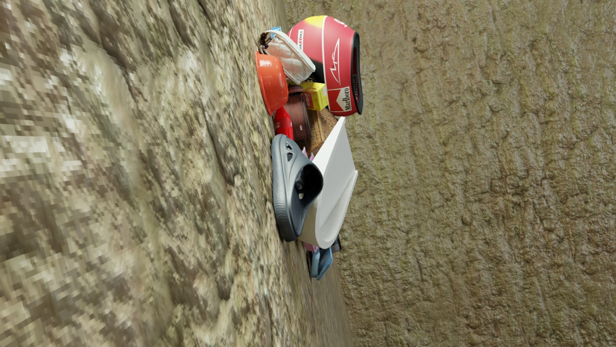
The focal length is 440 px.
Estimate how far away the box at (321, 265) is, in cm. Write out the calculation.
Edges: (319, 248), (319, 280)
True size across the view ≈ 8.4 cm
Size in pixels = 280 - 248 = 32 px
Distance from the camera = focal length × true size / size in pixels = 440 × 8.4 / 32 = 115.5 cm
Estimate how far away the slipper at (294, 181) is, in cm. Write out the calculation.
Edges: (286, 135), (290, 241)
True size across the view ≈ 19.1 cm
Size in pixels = √((290 - 286)² + (241 - 135)²) = 106 px
Distance from the camera = focal length × true size / size in pixels = 440 × 19.1 / 106 = 79.3 cm
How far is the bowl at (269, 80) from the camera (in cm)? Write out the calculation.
Edges: (257, 51), (271, 115)
True size across the view ≈ 13.1 cm
Size in pixels = √((271 - 257)² + (115 - 51)²) = 66 px
Distance from the camera = focal length × true size / size in pixels = 440 × 13.1 / 66 = 87.3 cm
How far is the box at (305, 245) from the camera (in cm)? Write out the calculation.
Edges: (305, 147), (308, 251)
True size across the view ≈ 23.8 cm
Size in pixels = √((308 - 305)² + (251 - 147)²) = 104 px
Distance from the camera = focal length × true size / size in pixels = 440 × 23.8 / 104 = 100.7 cm
